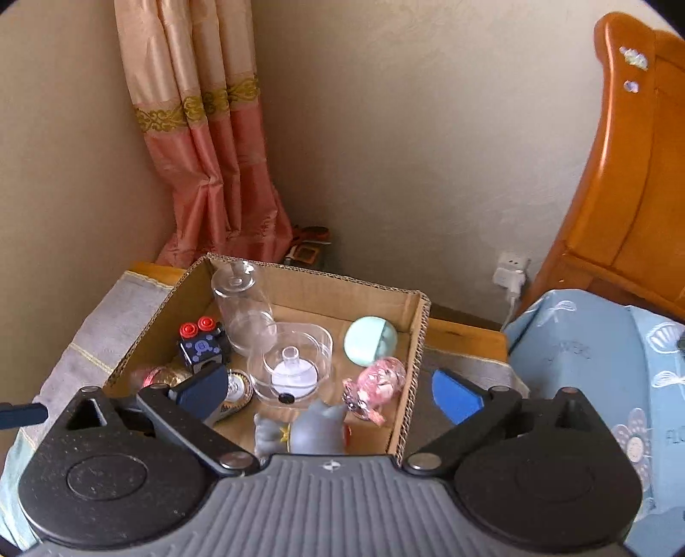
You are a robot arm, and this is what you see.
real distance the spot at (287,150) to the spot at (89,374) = 28.9 inches
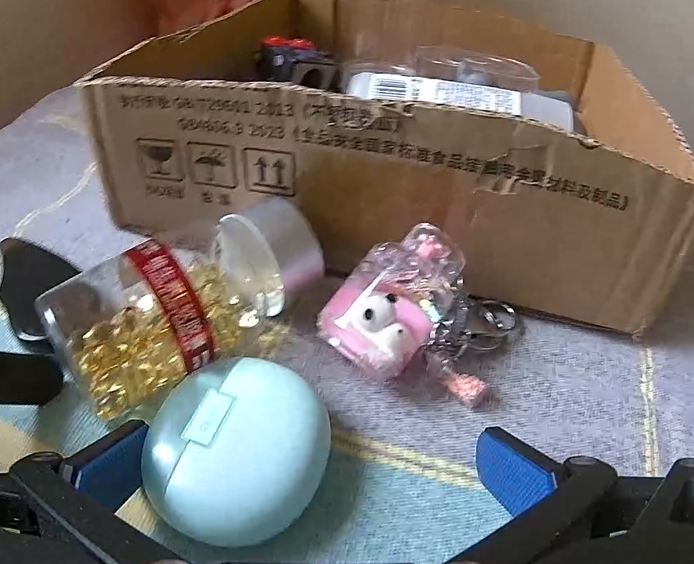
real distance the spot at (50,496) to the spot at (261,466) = 2.4 inches
